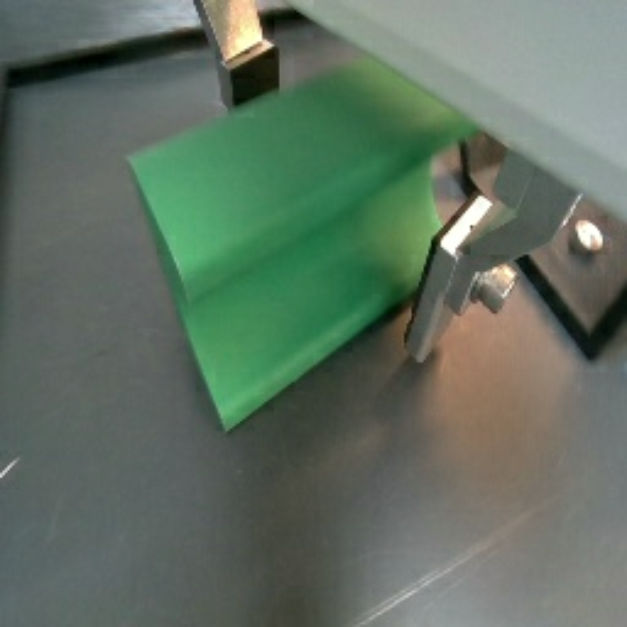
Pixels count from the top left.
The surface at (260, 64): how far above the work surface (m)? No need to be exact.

roughly 0.03 m

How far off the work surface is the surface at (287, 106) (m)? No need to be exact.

roughly 0.06 m

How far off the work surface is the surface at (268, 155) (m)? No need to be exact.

roughly 0.06 m

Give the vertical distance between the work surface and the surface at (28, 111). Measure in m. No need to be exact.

roughly 0.00 m

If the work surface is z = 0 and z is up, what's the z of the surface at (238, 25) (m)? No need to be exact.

roughly 0.04 m

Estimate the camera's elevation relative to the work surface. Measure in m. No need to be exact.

roughly 0.11 m

